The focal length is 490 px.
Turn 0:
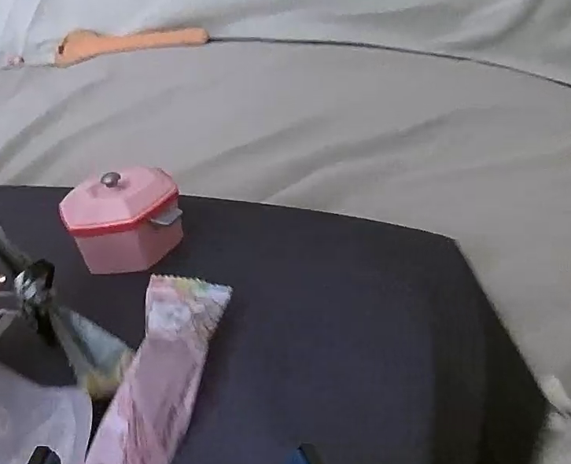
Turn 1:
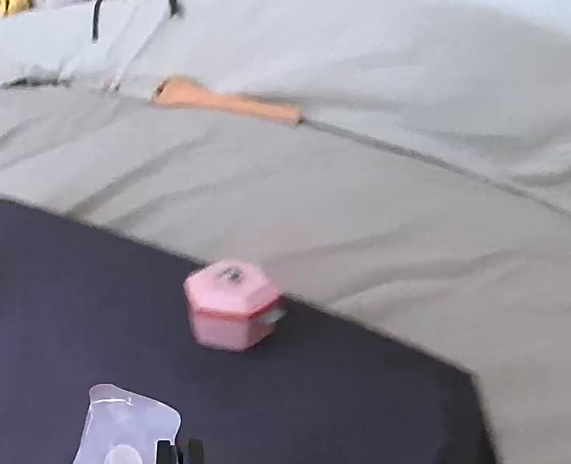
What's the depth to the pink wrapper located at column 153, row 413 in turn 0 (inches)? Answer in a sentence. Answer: The pink wrapper located at column 153, row 413 in turn 0 is at a depth of 6.4 inches.
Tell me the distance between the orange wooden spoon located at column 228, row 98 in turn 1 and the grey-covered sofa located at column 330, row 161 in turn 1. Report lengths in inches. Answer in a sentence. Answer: The actual distance between the orange wooden spoon located at column 228, row 98 in turn 1 and the grey-covered sofa located at column 330, row 161 in turn 1 is close to 15.1 inches.
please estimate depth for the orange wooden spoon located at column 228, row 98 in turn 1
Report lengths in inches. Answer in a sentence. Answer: By my estimate, the orange wooden spoon located at column 228, row 98 in turn 1 is 40.3 inches from the camera.
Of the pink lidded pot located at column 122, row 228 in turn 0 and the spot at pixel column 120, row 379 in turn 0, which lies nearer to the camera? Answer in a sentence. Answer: Comparing how far the pink lidded pot located at column 122, row 228 in turn 0 and the spot at pixel column 120, row 379 in turn 0 are from the camera, the nearer is the spot at pixel column 120, row 379 in turn 0.
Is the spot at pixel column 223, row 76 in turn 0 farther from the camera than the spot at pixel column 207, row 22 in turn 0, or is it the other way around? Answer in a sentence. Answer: Between the spot at pixel column 223, row 76 in turn 0 and the spot at pixel column 207, row 22 in turn 0, the object deeper in the scene is the spot at pixel column 207, row 22 in turn 0.
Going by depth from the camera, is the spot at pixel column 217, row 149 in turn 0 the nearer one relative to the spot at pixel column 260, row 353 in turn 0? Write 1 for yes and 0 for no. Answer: 0
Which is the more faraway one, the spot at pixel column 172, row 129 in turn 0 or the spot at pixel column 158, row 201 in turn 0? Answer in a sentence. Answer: Checking the spot at pixel column 172, row 129 in turn 0 against the spot at pixel column 158, row 201 in turn 0, the farther from the camera turns out to be the spot at pixel column 172, row 129 in turn 0.
